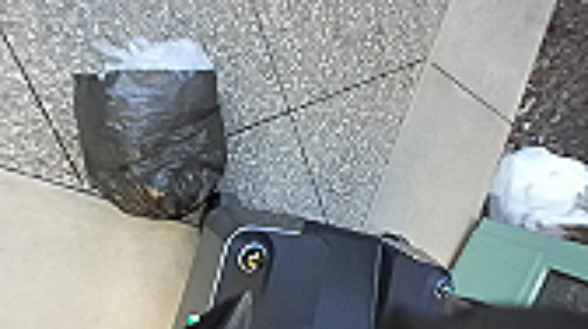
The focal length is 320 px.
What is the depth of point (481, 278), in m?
1.138
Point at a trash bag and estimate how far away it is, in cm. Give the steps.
Position in the image: (148, 113)
Opposite edges: (150, 71), (150, 215)
Apparent span = 215 − 71 = 144 px
Real span ≈ 28.7 cm
Distance = focal length × real span ÷ apparent span = 320 × 28.7 ÷ 144 = 63.8 cm
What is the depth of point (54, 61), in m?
0.639
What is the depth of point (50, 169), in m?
0.652
